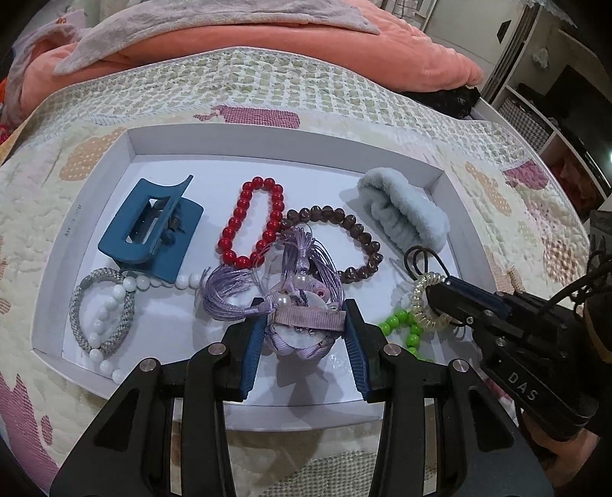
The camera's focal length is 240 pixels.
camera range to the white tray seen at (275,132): 19 cm
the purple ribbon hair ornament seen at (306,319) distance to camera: 11 cm
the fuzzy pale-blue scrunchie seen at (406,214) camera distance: 17 cm
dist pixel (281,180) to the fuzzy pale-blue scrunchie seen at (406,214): 11 cm
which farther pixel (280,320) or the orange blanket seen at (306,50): The orange blanket seen at (306,50)
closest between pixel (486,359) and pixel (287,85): Pixel (486,359)
